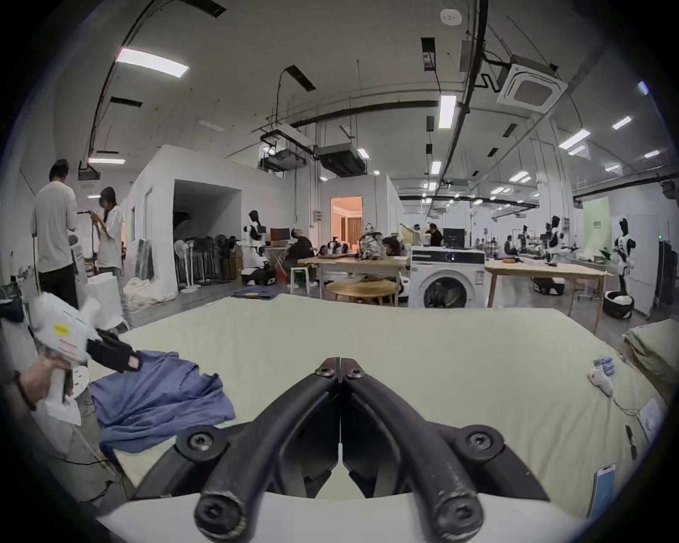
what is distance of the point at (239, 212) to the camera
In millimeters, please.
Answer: approx. 4743 millimeters
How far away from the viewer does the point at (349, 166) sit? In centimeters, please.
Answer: approx. 561.8 centimeters
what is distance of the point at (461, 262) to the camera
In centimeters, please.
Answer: approx. 131.5 centimeters
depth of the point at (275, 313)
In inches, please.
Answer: approx. 36.6 inches
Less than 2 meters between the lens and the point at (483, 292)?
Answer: yep
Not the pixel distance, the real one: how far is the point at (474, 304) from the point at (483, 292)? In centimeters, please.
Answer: approx. 11.9 centimeters
